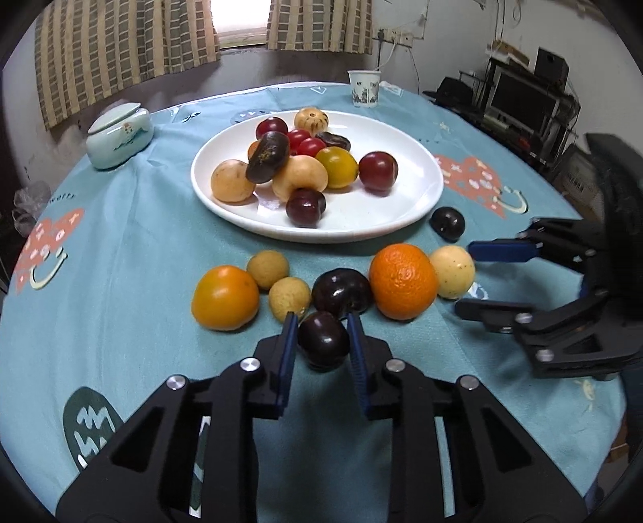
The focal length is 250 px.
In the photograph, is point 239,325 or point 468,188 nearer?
point 239,325

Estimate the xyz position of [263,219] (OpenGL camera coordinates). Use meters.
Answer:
(-0.047, 0.029, -0.197)

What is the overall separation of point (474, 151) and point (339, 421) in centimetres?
43.6

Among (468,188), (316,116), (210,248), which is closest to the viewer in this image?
(210,248)

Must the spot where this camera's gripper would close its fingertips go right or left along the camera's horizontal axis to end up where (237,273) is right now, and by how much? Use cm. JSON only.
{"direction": "left", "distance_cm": 4.8}

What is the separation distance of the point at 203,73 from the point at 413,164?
1.02 meters

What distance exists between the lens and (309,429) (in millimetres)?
104

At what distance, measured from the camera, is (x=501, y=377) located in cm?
11.9

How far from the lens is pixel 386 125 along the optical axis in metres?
0.29

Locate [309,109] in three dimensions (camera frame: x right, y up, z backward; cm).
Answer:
(-1.6, 19.7, -29.2)

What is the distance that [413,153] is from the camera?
26.4 cm

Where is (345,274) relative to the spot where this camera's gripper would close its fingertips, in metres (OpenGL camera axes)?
(0.014, 0.024, -0.013)

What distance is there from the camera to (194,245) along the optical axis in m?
0.18

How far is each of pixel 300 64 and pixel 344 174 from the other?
103.0 cm

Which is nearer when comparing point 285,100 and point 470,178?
point 470,178

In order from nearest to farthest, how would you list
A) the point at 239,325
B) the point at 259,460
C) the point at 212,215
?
1. the point at 259,460
2. the point at 239,325
3. the point at 212,215

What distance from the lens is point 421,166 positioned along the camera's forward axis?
247 millimetres

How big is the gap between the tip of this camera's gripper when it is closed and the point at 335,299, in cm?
1.4

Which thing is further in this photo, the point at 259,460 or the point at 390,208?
the point at 390,208

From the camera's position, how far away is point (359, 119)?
30.7 cm

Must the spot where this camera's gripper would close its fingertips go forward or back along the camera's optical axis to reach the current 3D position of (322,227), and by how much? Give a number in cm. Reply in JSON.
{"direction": "forward", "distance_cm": 6.4}

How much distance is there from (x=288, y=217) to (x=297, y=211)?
0.01 meters

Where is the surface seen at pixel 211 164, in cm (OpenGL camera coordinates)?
(-11.6, 9.5, -22.8)

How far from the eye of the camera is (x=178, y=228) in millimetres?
192

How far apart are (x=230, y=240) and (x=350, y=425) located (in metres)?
0.15

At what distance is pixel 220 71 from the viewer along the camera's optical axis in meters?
0.77

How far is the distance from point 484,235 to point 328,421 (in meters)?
0.22
